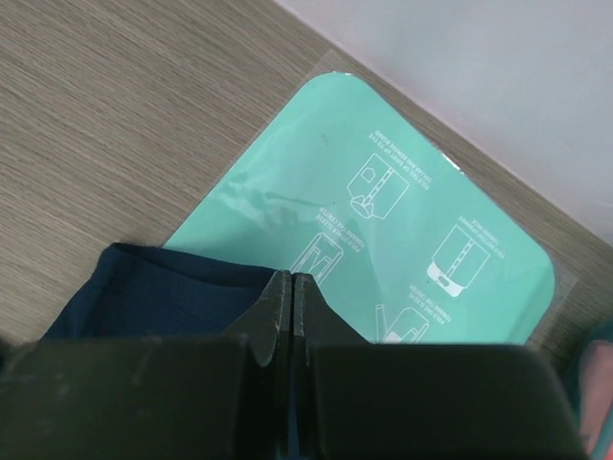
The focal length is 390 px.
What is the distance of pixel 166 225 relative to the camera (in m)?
0.251

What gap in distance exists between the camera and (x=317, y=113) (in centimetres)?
27.3

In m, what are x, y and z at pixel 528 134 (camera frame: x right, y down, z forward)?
(0.147, -0.063, 0.260)

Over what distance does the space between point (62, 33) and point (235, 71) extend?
0.109m

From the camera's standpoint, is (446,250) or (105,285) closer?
(105,285)

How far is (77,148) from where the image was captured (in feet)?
0.794

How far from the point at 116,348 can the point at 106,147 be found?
24.6 centimetres

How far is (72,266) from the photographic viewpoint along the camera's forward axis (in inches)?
9.40

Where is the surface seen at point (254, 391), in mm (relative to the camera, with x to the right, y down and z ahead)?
(-6, 19, 46)

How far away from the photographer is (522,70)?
0.215m

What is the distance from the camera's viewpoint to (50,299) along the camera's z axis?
0.773 feet

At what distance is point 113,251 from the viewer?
0.240 meters

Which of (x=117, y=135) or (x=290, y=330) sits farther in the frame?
(x=117, y=135)

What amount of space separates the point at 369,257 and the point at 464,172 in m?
0.099

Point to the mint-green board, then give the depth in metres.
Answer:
(401, 222), 0.283 metres

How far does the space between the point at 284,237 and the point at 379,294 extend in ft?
0.257

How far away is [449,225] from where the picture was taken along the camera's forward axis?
0.291 m

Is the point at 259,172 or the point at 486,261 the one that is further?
the point at 486,261
